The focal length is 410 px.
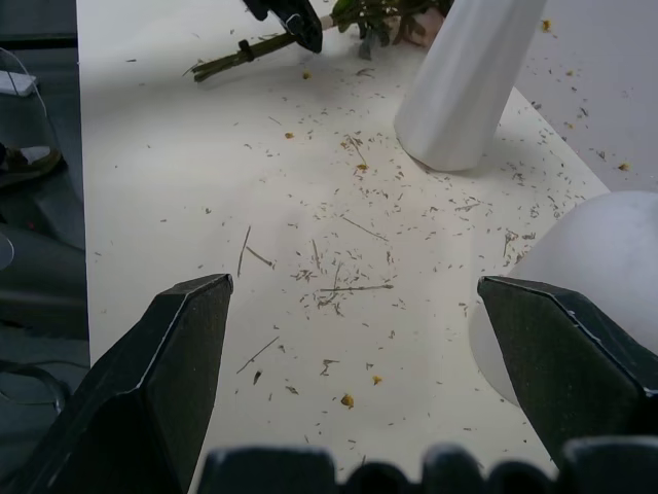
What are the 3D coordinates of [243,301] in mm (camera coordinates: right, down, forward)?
(-47, 32, 238)

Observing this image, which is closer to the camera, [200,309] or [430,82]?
[200,309]

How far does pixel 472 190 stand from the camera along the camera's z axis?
1.023 ft

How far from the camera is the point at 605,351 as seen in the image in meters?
0.064

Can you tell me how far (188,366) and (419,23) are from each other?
41.7 cm

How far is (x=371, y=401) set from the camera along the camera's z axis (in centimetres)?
21.6

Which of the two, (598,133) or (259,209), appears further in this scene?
(598,133)

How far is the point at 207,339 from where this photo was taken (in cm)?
8.4

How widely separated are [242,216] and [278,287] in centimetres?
5.8

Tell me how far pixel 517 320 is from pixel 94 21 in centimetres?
44.4

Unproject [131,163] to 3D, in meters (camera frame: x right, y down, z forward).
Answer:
(-0.136, -0.059, 0.285)

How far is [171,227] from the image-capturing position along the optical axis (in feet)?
0.852

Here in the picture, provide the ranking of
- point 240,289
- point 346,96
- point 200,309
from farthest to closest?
point 346,96 → point 240,289 → point 200,309

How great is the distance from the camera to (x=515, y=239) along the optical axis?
29.1cm

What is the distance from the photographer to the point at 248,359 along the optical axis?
0.721 ft

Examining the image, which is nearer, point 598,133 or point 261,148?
point 261,148

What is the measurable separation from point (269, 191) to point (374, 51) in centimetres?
21.4

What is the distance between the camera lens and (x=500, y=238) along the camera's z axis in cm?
28.9

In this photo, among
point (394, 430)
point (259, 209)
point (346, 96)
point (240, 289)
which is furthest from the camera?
point (346, 96)

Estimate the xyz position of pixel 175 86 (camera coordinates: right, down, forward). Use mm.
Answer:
(-124, -133, 337)

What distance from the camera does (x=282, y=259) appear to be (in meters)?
0.257

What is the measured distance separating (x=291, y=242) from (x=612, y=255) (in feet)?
0.566
